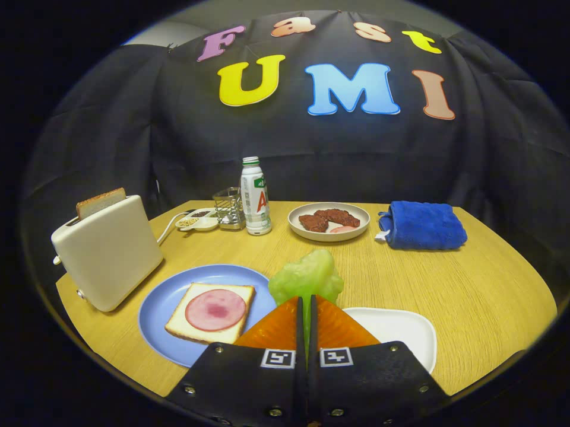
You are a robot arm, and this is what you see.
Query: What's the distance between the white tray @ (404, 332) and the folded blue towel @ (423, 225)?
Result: 0.259 m
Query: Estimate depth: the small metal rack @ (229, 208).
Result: 0.500 m
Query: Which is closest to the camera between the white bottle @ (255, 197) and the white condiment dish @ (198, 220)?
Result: the white bottle
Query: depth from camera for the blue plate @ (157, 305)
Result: 0.213 m
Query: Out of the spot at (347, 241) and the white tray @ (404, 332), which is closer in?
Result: the white tray @ (404, 332)
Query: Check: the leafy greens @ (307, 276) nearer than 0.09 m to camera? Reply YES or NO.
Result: NO
